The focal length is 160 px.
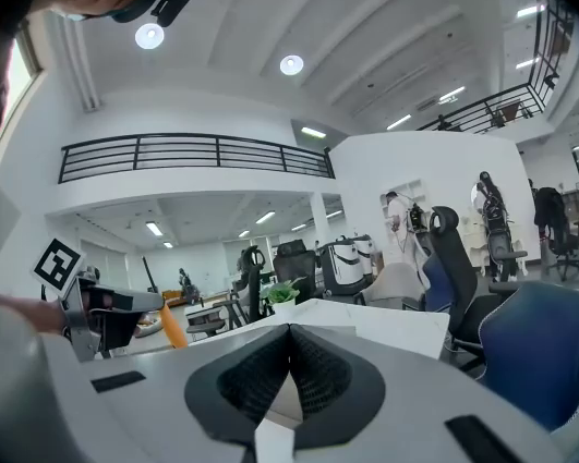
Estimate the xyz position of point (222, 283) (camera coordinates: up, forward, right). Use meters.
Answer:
(-2.136, 6.345, -2.771)

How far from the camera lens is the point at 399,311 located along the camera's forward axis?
20.05 inches

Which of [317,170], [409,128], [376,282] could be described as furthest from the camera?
[409,128]

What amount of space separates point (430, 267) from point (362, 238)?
221.1 cm

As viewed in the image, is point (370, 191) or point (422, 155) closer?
point (422, 155)

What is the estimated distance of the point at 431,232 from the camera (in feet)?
2.486

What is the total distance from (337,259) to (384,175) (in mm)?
2051

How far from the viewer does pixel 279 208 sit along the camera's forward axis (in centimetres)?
521.1

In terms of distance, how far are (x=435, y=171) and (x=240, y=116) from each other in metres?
4.214

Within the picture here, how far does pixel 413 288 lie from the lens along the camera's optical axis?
933mm

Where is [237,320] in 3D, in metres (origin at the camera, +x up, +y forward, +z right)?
(-0.789, 1.305, -0.472)

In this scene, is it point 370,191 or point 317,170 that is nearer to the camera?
point 370,191

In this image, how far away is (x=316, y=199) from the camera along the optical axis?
3804 millimetres

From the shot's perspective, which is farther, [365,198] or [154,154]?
[365,198]

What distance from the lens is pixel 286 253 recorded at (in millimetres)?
1896

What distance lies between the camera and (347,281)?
287.1cm

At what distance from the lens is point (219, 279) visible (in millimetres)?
6307

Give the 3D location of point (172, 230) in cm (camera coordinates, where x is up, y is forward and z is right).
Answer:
(9.0, 453.9, -362.4)

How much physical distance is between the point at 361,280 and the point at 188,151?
13.292ft

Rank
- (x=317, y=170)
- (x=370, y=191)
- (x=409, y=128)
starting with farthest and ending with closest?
(x=409, y=128), (x=317, y=170), (x=370, y=191)

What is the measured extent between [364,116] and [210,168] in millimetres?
5927

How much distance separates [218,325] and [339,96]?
6.569m

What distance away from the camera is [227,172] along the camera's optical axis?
2.813 meters
